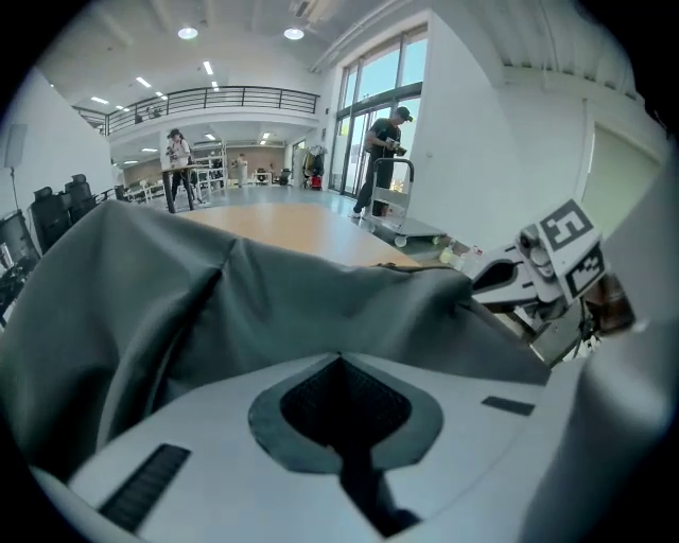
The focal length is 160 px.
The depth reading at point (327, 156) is four hundred fifty-seven centimetres.
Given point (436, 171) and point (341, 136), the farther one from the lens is point (341, 136).
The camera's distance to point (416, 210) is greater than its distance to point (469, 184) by eighty-one centimetres.
